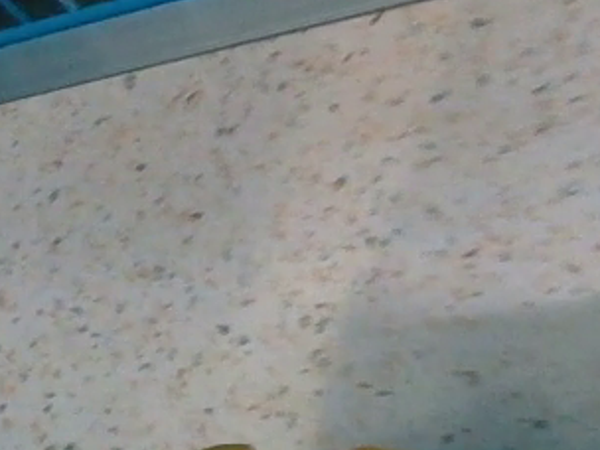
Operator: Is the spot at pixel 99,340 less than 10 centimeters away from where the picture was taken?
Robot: No
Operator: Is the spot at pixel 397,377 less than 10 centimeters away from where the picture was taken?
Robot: No
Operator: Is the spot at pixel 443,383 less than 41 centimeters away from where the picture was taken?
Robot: Yes
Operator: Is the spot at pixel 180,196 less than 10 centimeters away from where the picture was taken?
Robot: No
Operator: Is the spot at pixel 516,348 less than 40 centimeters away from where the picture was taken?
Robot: Yes
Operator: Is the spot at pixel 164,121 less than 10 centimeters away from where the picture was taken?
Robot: No
